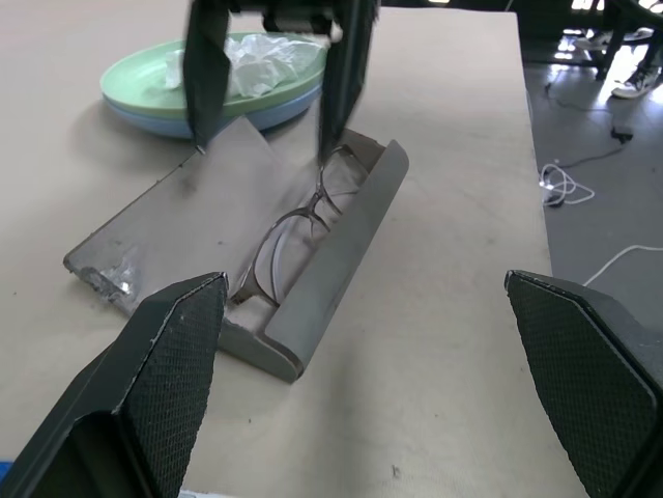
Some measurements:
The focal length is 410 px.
Question: depth of the mint plate @ x=136, y=73
No need to be exact.
Answer: Approximately 335 mm

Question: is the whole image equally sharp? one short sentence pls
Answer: No, the dark gripper parts at the top are blurred while other areas look sharper.

Question: Tell me the distance between the spot at pixel x=402, y=362 and the mint plate @ x=136, y=73. No need to be exact.
Answer: Approximately 320 mm

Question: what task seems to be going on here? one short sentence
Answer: A gripper seems to be handling or reaching for a glasses case on a table.

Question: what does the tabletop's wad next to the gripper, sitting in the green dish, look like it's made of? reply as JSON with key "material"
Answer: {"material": "thin paper or plastic"}

